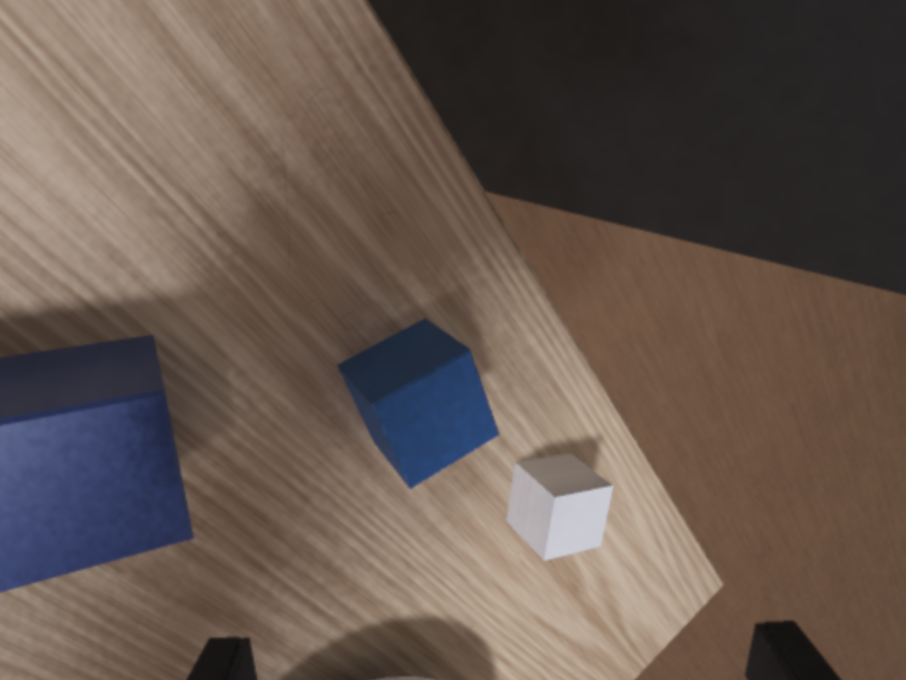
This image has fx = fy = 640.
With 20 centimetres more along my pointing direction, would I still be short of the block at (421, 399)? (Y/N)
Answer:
N
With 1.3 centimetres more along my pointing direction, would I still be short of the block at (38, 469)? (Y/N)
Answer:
Y
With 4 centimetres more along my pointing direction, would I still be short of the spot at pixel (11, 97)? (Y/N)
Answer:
Y
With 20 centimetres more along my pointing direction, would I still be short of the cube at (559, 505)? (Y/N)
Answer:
N
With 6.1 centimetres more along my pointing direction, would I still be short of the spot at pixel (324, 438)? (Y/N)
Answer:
Y
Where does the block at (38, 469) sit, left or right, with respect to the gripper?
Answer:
left
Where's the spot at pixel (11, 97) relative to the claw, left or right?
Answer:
left
